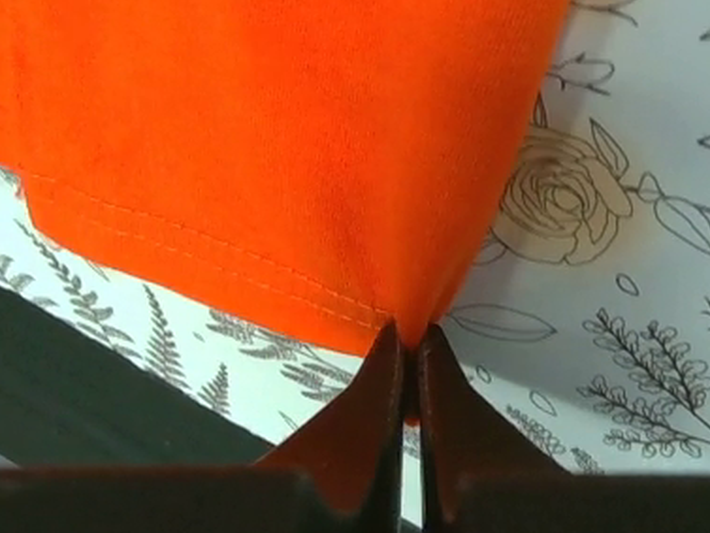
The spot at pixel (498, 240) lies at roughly 128 mm from the camera.
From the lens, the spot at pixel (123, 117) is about 155 mm away.
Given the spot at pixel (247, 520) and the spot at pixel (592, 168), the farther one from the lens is the spot at pixel (592, 168).
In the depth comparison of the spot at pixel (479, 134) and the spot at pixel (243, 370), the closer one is the spot at pixel (479, 134).
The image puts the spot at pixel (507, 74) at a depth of 108 mm.
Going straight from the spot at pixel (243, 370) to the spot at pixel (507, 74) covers 114 mm.
